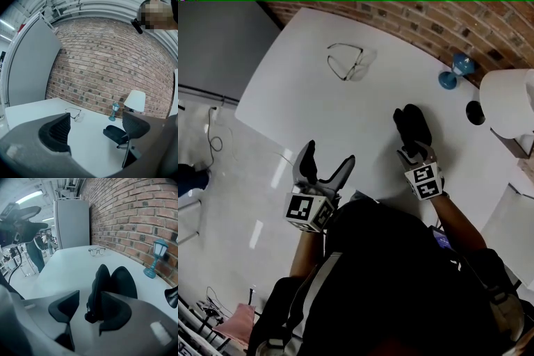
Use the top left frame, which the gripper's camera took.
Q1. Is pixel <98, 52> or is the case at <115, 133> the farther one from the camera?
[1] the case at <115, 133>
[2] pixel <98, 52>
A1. 2

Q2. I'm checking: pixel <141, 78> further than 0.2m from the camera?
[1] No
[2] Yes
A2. 2

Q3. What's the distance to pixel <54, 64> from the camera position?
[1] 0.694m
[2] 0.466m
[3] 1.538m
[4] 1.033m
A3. 1

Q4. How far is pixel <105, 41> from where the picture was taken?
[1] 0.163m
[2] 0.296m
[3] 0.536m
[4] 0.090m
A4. 3

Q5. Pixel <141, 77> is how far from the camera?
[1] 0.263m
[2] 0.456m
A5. 2

